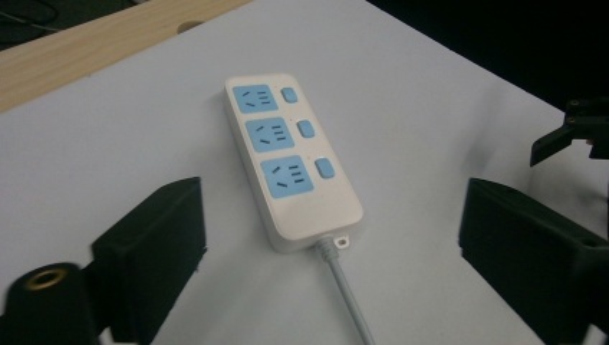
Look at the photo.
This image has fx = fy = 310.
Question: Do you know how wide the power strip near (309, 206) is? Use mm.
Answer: approx. 73 millimeters

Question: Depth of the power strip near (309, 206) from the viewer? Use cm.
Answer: approx. 23.0 centimeters

